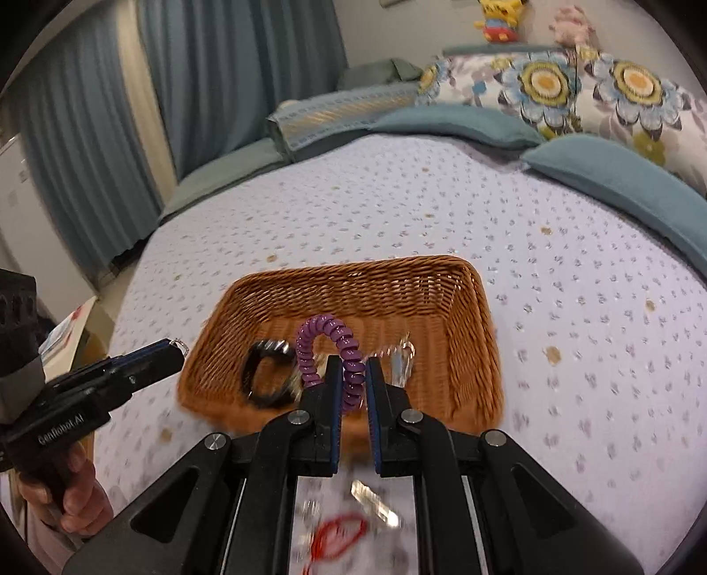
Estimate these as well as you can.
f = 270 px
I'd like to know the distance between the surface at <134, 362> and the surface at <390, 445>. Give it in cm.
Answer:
Roughly 14.8 centimeters.
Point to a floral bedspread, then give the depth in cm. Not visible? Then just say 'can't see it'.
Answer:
<575, 248>, 31.5 centimeters
